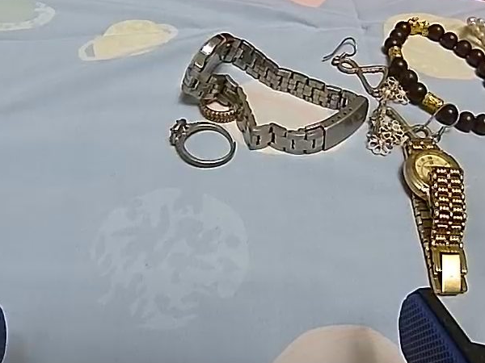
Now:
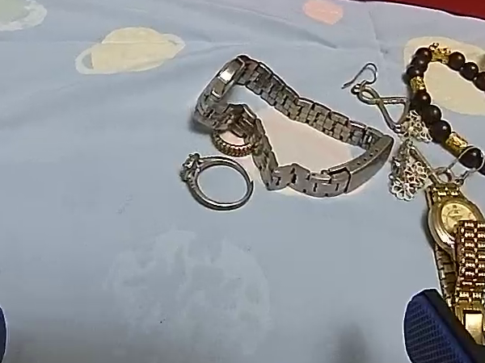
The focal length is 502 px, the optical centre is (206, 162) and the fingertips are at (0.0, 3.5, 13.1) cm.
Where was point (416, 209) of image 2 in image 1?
[393, 163]
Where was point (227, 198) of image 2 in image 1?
[211, 156]
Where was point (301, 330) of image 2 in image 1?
[276, 272]
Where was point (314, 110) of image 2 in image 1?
[293, 79]
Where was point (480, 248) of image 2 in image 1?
[454, 193]
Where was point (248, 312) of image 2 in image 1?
[226, 256]
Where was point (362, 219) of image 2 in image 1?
[339, 173]
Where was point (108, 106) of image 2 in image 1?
[106, 87]
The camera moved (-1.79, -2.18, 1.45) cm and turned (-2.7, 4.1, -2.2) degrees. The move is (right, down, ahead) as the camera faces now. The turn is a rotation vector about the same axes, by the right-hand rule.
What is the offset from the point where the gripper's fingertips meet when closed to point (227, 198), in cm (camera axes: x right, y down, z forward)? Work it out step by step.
In image 1: (211, 156)
Lens distortion: small
With the camera's turn undone = (211, 156) rotated by (2.7, -4.1, 2.2) degrees = (176, 132)
Disparity in y = 132 - 198 = -66 px
Pixels from centre = 132 - 162 = -30 px
Depth = (focal length * move down - pixels from centre * move ahead) / disparity = (502 * (-2.18) - (-30) * 1.45) / (-66) = (-1094.36 - (-43.5)) / (-66) = -1050.86 / (-66) = 15.9 cm
Right of the camera = (x - centre x) * depth / focal length = (227 - 206) * 15.9 / 502 = 0.7 cm
Down from the camera = (y - centre y) * depth / focal length = (198 - 162) * 15.9 / 502 = 1.1 cm
From the fingertips = (right, down, depth) - fingertips = (0.7, 1.1, 15.9) - (0.0, 3.5, 13.1) = (0.7, -2.4, 2.8) cm
Between the fingers? no
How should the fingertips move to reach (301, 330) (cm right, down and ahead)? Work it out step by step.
In image 1: (276, 272)
Lens distortion: too large to triangulate
Depth ~ 13.9 cm
Right of the camera ~ 2.8 cm
Down from the camera ~ 4.9 cm
From the fingertips = (right, down, depth) - fingertips = (2.8, 4.9, 13.9) - (0.0, 3.5, 13.1) = (2.8, 1.4, 0.8) cm
Between the fingers? maybe
